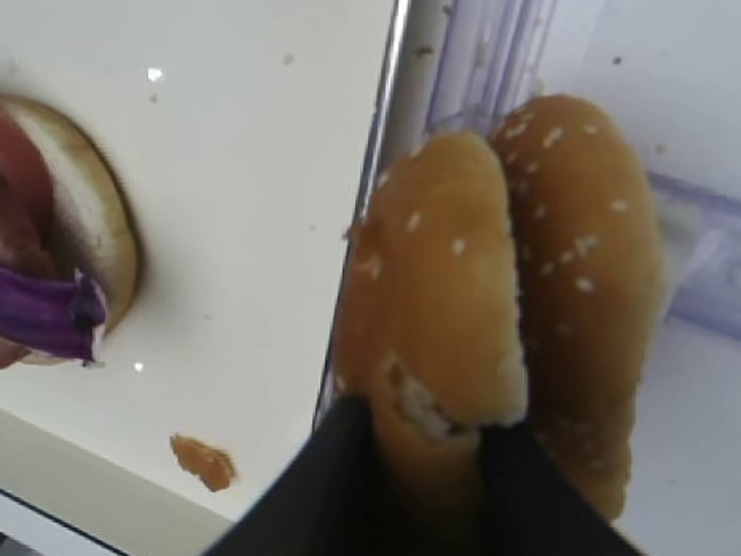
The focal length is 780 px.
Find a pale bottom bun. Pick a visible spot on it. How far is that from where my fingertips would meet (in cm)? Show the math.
Where the fingertips would meet: pixel (423, 462), depth ≈ 11.9 cm
Pale bottom bun: pixel (93, 238), depth ≈ 23.4 cm
Forward = object depth - fingertip depth = 23.4 - 11.9 = 11.5 cm
Right of the fingertips ≈ -9.9 cm
Down from the fingertips ≈ -3.6 cm
Distance = √(forward² + right² + down²) = √(11.5² + (-9.9)² + (-3.6)²) = 15.6 cm
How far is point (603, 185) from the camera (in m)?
0.126
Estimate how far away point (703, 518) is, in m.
0.212
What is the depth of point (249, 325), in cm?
24.4
